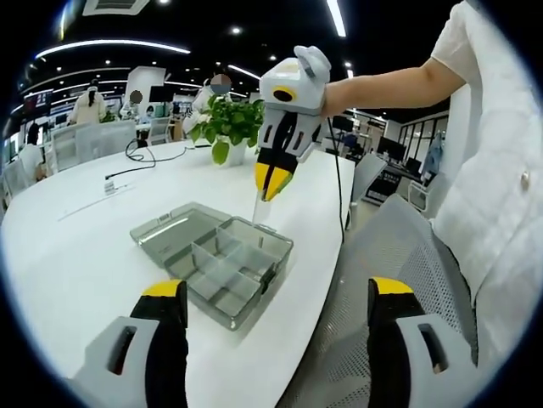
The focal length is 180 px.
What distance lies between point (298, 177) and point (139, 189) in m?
0.62

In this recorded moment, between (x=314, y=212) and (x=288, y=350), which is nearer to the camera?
(x=288, y=350)

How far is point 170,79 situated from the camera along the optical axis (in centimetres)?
380.7

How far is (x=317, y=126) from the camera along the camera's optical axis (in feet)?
0.70

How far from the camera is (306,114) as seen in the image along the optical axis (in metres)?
0.21

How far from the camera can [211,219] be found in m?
0.33

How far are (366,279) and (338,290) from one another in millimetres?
54

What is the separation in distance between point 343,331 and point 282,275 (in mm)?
131

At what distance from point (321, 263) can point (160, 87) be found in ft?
13.81

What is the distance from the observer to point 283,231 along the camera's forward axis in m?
0.38

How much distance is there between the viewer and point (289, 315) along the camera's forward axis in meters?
0.20

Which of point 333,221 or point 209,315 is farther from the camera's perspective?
point 333,221

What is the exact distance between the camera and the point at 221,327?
0.554 feet

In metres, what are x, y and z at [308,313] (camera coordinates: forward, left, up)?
(0.210, -0.045, -0.151)

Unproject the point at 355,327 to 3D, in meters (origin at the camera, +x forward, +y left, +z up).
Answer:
(0.169, -0.100, -0.157)

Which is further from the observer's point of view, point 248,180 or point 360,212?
point 360,212

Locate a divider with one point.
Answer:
(257, 211)

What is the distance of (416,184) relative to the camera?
1914 millimetres
